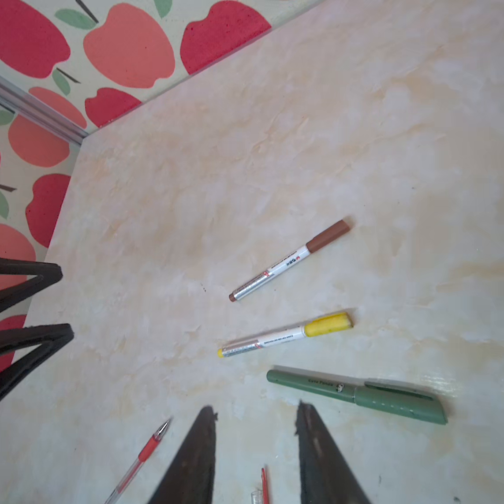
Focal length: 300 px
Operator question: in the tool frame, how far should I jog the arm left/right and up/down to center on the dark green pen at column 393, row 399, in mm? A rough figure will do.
99 right, 94 down

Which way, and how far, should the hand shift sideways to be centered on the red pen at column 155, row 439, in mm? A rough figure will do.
109 left

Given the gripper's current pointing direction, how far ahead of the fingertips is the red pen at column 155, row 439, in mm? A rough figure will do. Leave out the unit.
146

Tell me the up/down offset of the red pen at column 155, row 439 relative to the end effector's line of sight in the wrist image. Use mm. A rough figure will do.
236 down

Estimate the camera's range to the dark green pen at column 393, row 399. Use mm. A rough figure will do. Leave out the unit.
208

